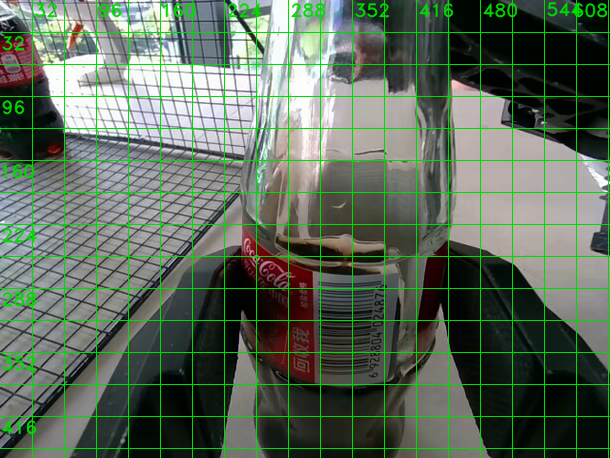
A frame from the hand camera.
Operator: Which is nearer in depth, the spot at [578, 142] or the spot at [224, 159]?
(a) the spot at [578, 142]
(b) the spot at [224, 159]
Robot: a
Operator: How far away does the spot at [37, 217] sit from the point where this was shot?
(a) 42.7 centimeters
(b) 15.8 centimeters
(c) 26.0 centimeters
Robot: c
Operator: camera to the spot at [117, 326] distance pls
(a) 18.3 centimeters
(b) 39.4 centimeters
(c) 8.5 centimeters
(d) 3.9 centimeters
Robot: a
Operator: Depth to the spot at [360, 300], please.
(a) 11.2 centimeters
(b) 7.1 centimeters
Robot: b
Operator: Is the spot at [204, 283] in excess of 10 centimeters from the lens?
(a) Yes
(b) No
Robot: b
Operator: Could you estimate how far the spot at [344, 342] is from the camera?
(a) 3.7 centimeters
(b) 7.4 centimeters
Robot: b
